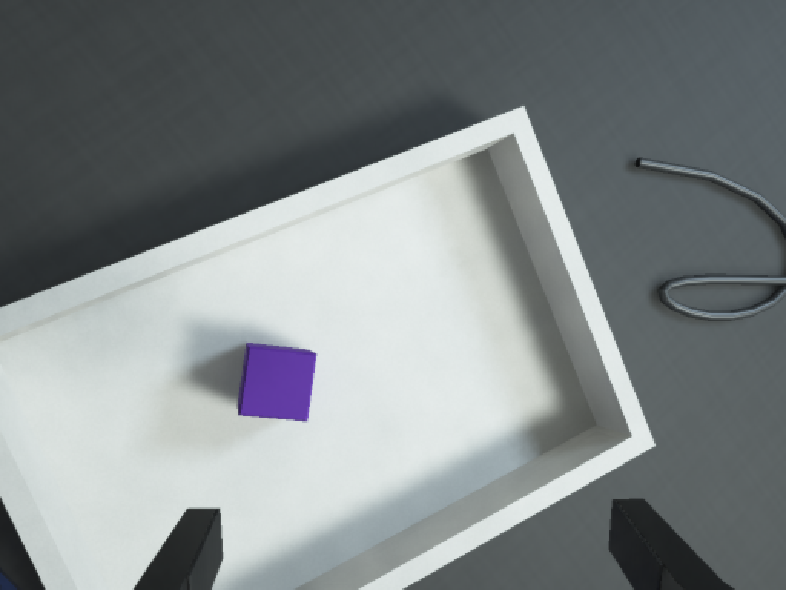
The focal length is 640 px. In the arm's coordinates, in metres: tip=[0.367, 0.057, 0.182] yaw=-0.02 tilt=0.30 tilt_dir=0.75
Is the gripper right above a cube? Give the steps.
Cube: at (277, 381)
Where the gripper would land: (337, 433)
Gap right in the image ~ -0.024 m
Gap up in the image ~ 0.025 m
Image right, in the arm's axes = (cos(yaw), sin(yaw)) = (cos(-0.02), sin(-0.02)) = (1.000, -0.020)
Image up, in the arm's axes = (-sin(yaw), cos(yaw)) = (0.020, 1.000)
Move = gap right * image right + gap up * image up = -0.024 * (1.000, -0.020) + 0.025 * (0.020, 1.000) = (-0.024, 0.025) m
New position = tip + move = (0.367, 0.057) + (-0.024, 0.025) = (0.343, 0.082) m
Length of the move = sqrt((-0.024)**2 + 0.025**2) = 0.035 m
Lined up (within 0.02 m)? 0.035 >= 0.02, so no
